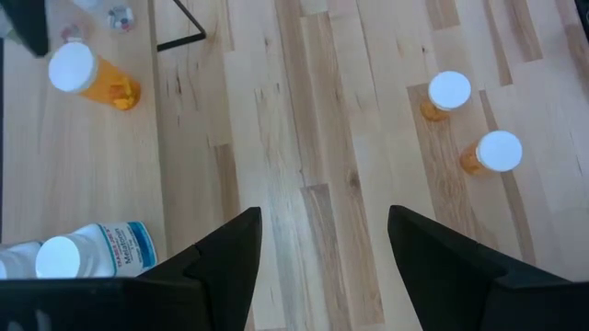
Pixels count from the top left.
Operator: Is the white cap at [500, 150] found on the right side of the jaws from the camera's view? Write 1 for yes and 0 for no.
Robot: 1
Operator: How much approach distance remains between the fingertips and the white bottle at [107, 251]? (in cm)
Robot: Around 10 cm to go.
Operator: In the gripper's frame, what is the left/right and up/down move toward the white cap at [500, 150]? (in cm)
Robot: The in-plane displacement from the gripper axis to the white cap at [500, 150] amounts to 21 cm right and 4 cm down.
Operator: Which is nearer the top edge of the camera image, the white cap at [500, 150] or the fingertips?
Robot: The white cap at [500, 150] is nearer the top of the camera image than the fingertips.
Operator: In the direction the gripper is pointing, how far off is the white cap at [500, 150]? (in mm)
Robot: The white cap at [500, 150]: 214 mm.
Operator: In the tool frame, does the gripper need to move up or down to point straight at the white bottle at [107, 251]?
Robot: To aim directly at the white bottle at [107, 251], the end effector must shift, in its own frame, down.
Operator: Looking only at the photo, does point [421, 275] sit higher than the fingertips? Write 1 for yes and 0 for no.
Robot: 0.
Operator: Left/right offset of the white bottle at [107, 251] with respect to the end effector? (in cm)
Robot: Roughly 16 cm left for the white bottle at [107, 251].
